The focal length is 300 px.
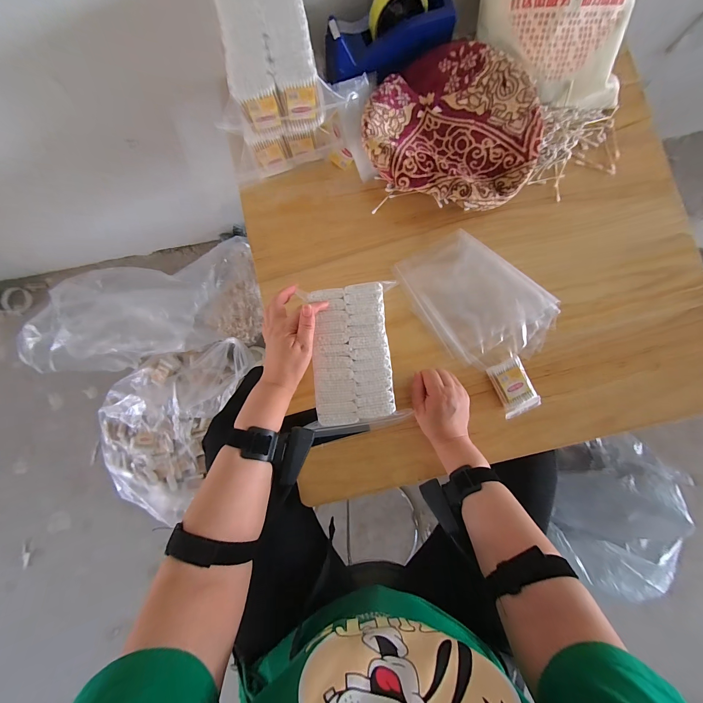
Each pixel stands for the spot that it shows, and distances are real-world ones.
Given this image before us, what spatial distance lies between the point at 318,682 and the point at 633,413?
1.907 feet

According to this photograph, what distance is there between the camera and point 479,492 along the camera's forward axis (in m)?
0.39

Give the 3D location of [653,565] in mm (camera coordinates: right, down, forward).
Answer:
(771, 547, 755)

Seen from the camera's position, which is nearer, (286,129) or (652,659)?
(286,129)

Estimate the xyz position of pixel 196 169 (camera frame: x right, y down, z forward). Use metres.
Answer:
(-0.465, -0.548, 0.890)

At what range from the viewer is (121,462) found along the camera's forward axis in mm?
865

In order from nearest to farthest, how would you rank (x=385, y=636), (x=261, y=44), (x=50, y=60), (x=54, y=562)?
1. (x=385, y=636)
2. (x=261, y=44)
3. (x=50, y=60)
4. (x=54, y=562)

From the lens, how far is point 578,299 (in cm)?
52.1

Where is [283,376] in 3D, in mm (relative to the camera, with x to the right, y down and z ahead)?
(-87, 32, 379)

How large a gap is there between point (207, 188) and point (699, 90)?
4.826 ft

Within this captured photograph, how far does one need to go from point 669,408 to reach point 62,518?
1.46 m

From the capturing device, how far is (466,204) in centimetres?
49.3

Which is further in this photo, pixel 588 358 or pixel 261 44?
pixel 588 358

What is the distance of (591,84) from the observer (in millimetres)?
479

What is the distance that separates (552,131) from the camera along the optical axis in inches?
19.70

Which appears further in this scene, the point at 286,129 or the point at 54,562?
the point at 54,562

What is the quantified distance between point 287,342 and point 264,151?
33.6 cm

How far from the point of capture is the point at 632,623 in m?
1.00

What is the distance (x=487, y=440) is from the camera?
48.9cm

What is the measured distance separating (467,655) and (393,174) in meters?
0.58

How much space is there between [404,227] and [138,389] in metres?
0.85

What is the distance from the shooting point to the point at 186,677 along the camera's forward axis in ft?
0.66

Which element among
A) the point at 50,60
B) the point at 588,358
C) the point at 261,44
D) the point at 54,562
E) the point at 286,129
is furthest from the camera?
the point at 54,562
